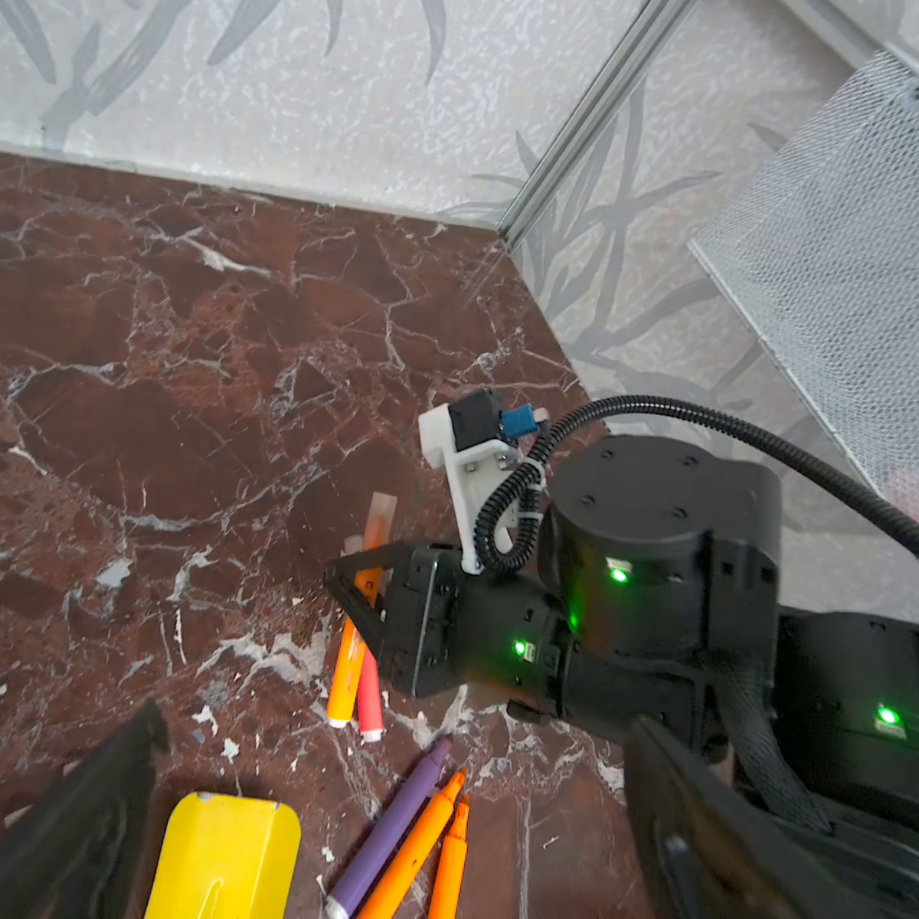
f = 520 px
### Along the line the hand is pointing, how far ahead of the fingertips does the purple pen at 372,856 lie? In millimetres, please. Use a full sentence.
The along-axis distance from the fingertips to the purple pen at 372,856 works out to 114 millimetres.

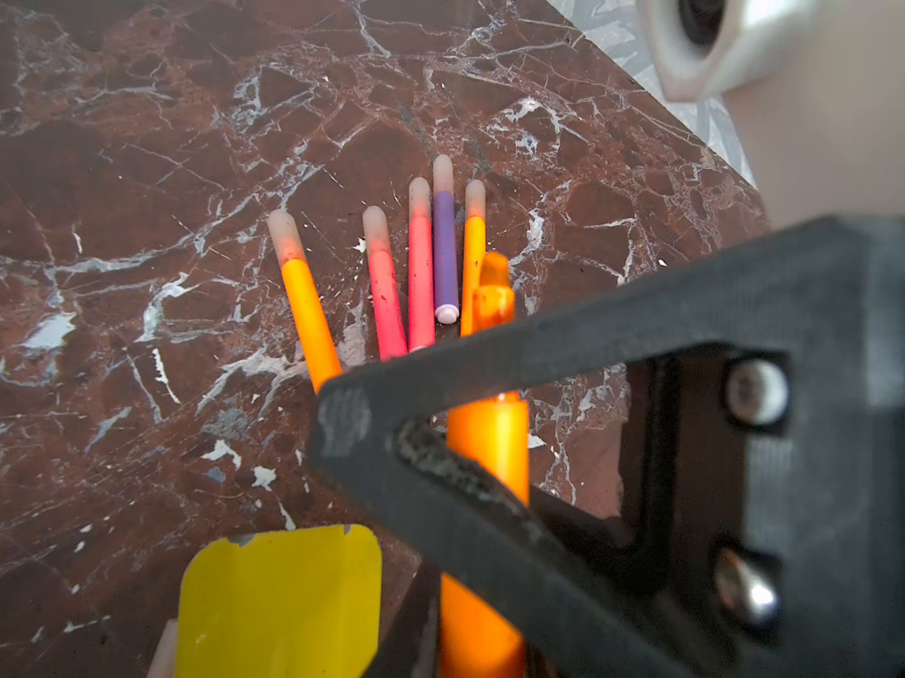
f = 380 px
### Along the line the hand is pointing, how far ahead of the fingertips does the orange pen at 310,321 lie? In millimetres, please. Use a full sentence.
The along-axis distance from the fingertips to the orange pen at 310,321 works out to 131 millimetres.

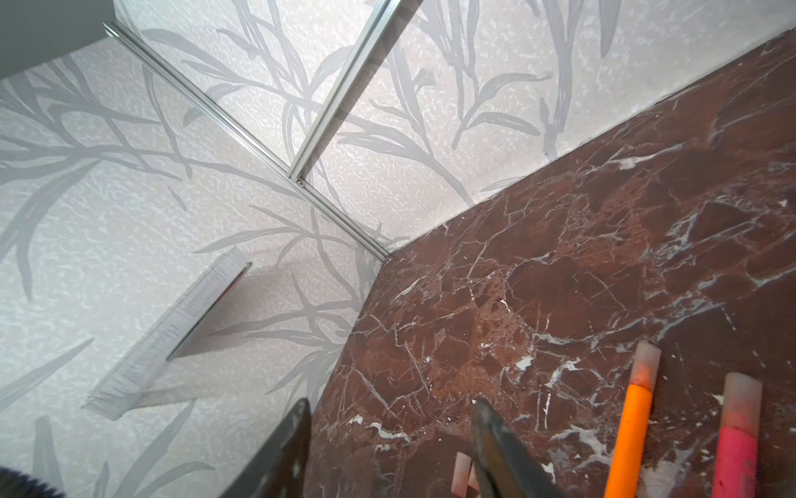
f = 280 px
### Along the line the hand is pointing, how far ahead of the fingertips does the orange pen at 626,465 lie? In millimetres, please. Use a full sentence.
The along-axis distance from the fingertips to the orange pen at 626,465 works out to 54 millimetres.

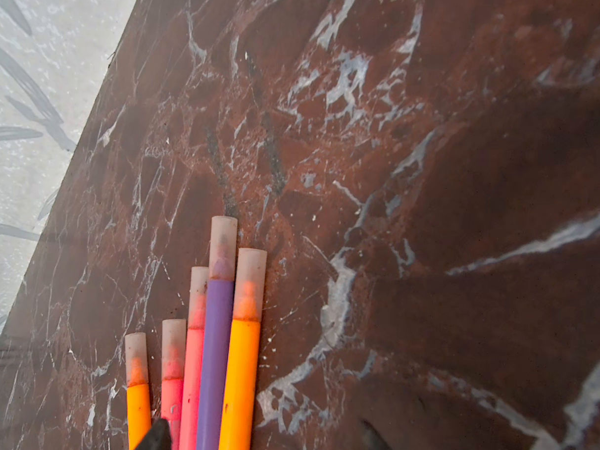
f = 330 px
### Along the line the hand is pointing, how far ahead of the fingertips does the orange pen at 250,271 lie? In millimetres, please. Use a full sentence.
The along-axis distance from the fingertips to the orange pen at 250,271 works out to 91 millimetres.

